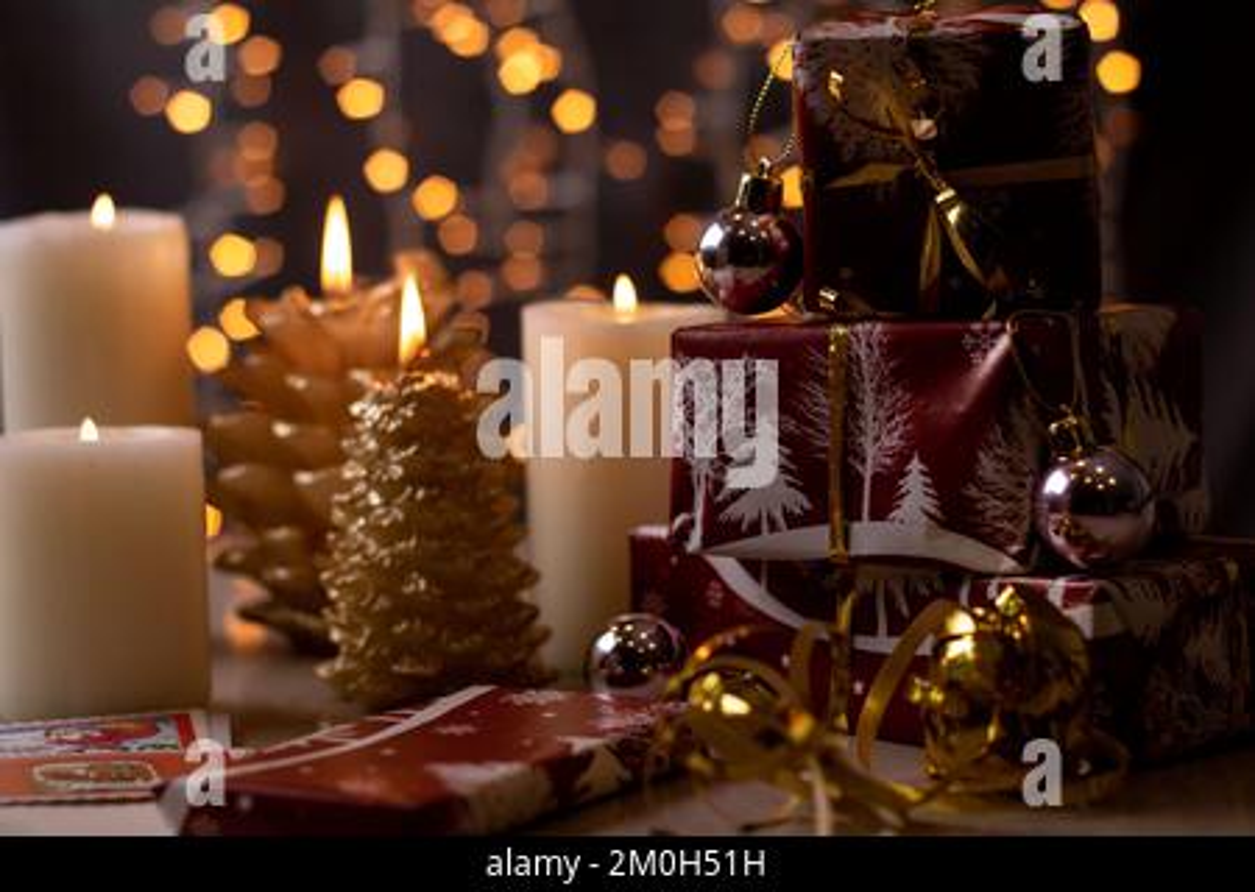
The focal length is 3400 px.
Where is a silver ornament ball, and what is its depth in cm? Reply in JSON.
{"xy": [751, 249], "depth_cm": 121.8}
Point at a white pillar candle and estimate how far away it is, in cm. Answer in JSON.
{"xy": [592, 483], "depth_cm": 132.7}
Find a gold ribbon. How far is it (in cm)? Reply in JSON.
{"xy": [815, 728], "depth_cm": 105.4}
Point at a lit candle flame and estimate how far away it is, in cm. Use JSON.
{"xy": [338, 249], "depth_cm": 140.6}
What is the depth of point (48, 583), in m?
1.249
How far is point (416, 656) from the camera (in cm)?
125.1
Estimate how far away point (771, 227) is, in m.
1.219
